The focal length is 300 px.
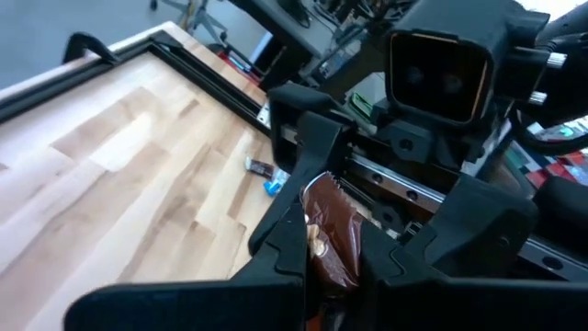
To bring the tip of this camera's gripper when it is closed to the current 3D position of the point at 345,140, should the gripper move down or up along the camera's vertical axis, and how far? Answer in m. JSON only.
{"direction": "up", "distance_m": 0.034}

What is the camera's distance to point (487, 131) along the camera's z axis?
0.143 m

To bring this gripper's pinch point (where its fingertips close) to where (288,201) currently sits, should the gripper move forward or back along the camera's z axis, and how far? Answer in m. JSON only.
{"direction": "forward", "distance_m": 0.025}

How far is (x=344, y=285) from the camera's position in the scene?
0.243 ft

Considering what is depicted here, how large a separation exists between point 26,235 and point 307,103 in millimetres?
363

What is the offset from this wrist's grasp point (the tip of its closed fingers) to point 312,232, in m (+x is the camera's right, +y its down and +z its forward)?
(-0.006, -0.001, -0.026)

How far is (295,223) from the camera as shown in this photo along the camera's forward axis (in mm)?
88

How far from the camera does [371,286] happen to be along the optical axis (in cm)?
6.4

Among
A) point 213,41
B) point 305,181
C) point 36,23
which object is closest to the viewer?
point 305,181

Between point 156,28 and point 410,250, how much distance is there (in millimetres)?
796

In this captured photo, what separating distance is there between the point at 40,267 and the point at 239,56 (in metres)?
1.762

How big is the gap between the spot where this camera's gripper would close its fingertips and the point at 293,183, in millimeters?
38

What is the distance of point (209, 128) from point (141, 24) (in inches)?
79.86

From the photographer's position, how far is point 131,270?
0.373m

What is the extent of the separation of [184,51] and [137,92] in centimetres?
20.5

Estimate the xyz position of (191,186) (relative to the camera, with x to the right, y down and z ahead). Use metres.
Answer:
(-0.180, 0.030, 0.509)

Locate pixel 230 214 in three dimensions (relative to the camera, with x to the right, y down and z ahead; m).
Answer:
(-0.117, 0.081, 0.523)

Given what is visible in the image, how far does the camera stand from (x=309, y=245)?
0.257 ft

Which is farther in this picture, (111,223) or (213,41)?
(213,41)

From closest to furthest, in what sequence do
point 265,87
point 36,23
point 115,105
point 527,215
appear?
1. point 527,215
2. point 115,105
3. point 265,87
4. point 36,23

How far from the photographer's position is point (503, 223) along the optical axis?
0.110 m

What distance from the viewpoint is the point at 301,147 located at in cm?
16.5

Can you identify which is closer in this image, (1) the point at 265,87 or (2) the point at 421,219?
(2) the point at 421,219

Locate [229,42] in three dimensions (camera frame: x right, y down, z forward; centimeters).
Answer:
(-61.7, -115.2, 272.0)

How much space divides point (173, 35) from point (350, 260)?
0.816 meters

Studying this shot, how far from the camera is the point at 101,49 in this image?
1.708 feet

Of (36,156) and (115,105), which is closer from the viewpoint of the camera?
(36,156)
